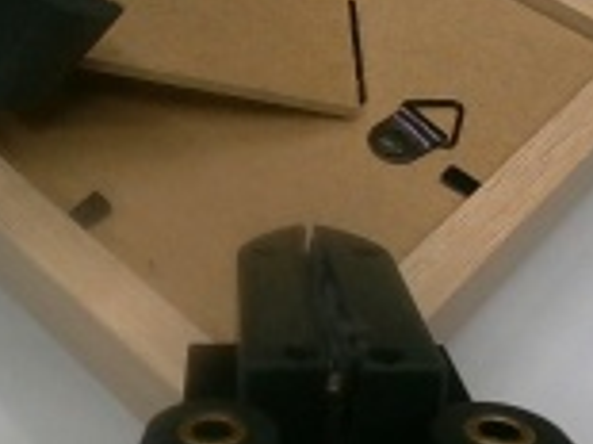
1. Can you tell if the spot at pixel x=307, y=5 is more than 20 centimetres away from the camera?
No
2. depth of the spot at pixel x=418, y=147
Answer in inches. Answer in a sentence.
The spot at pixel x=418, y=147 lies at roughly 5.7 inches from the camera.
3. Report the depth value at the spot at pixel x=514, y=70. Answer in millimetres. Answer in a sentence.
Along the camera's viewing axis, the spot at pixel x=514, y=70 is 160 millimetres out.
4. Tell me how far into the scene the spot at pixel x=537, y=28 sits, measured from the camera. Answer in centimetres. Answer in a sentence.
Along the camera's viewing axis, the spot at pixel x=537, y=28 is 16.8 centimetres out.
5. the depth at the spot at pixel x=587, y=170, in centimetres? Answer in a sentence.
From the lens, the spot at pixel x=587, y=170 is about 14.9 centimetres away.
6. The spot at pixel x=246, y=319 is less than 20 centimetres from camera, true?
Yes
